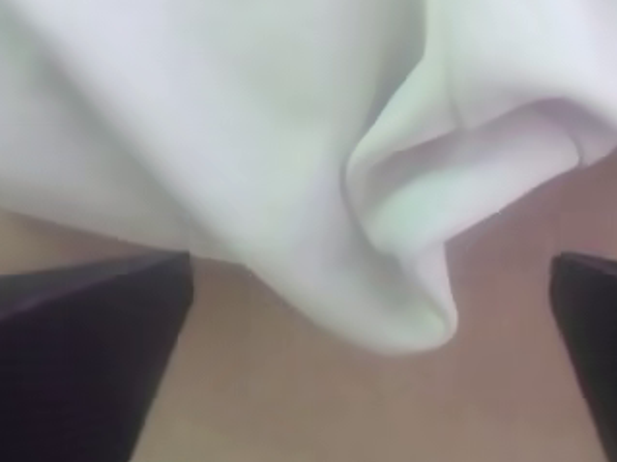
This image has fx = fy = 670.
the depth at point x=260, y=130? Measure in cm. 12.8 cm
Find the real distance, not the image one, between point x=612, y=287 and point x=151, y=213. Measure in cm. 9.4 cm
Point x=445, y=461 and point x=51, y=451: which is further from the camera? point x=445, y=461
